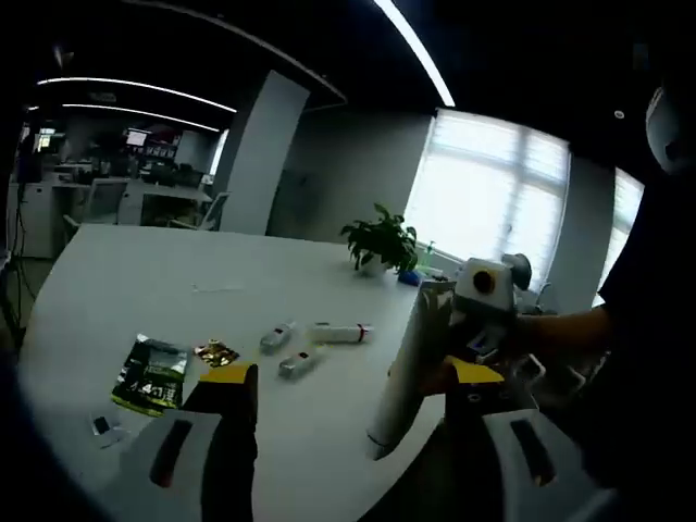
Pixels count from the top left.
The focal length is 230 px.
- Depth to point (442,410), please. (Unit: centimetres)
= 36.1
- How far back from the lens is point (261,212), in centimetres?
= 298.7
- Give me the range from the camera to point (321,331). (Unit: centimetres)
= 48.6
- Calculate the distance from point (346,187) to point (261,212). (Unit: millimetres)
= 1241
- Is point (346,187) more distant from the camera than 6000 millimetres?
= No
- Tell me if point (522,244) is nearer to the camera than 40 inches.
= No
